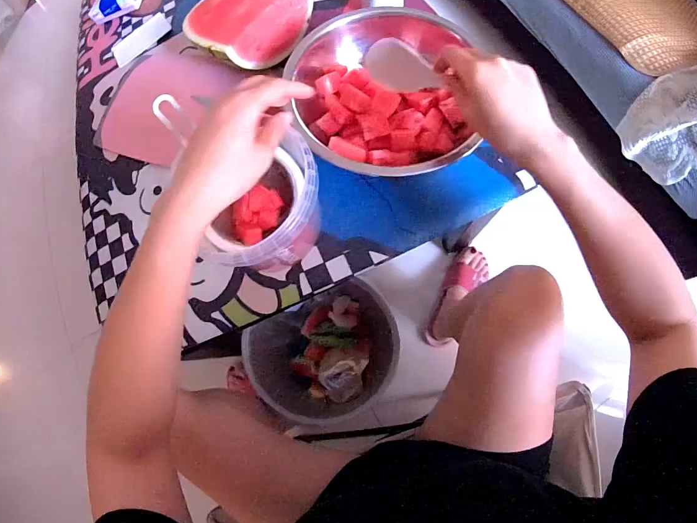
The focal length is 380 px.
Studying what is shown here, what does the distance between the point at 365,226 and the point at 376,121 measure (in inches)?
4.99

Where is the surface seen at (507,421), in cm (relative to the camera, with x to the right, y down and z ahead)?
(19.9, 20.6, 42.4)

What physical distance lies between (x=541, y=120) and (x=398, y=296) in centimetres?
60.7

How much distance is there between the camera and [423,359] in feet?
2.718

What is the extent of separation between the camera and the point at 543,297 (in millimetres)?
384

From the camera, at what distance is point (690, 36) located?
53.0 centimetres

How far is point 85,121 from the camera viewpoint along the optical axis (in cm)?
55.3

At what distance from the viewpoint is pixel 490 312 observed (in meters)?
0.417

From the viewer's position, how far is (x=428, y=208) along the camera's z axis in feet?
1.497

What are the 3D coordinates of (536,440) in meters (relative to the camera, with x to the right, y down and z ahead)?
(0.259, 0.254, 0.443)

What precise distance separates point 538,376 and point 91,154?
2.475ft

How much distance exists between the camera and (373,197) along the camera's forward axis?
448 mm

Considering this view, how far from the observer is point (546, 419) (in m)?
0.436

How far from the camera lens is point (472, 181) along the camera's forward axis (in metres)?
0.460

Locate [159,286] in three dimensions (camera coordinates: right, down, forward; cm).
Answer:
(-13.4, 1.9, 24.8)
